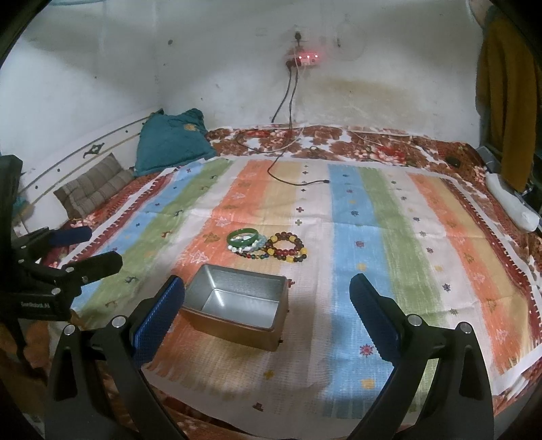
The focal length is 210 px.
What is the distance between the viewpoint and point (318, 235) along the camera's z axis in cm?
44.5

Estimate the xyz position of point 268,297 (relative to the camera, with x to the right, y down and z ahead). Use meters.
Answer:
(-0.002, 0.120, 0.318)

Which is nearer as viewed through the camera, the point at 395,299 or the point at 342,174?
the point at 395,299

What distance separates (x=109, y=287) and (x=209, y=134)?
3.290 ft

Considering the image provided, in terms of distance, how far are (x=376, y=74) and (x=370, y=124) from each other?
0.290m

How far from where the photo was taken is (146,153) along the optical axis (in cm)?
86.3

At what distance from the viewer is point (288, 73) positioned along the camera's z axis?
88.7cm

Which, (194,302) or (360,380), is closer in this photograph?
(360,380)

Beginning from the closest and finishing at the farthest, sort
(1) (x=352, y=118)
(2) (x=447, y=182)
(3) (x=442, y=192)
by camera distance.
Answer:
(3) (x=442, y=192) < (2) (x=447, y=182) < (1) (x=352, y=118)

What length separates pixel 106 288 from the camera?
0.327m

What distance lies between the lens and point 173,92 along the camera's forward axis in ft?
3.501

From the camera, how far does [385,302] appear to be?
79mm

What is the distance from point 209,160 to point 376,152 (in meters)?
0.755

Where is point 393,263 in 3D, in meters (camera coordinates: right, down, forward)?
(0.248, 0.085, 0.363)

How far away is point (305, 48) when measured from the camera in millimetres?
778

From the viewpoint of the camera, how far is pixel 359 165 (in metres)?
0.751

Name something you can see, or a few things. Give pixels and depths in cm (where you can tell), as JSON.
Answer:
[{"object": "striped cloth", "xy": [373, 237], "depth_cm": 42.5}, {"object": "white roll", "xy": [512, 200]}, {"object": "teal cushion", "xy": [173, 142], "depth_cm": 89.2}, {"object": "striped pillow", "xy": [95, 186], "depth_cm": 65.2}, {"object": "black charging cable", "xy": [288, 183]}, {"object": "pale bead bracelet", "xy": [246, 249]}]

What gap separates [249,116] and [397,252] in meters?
1.047
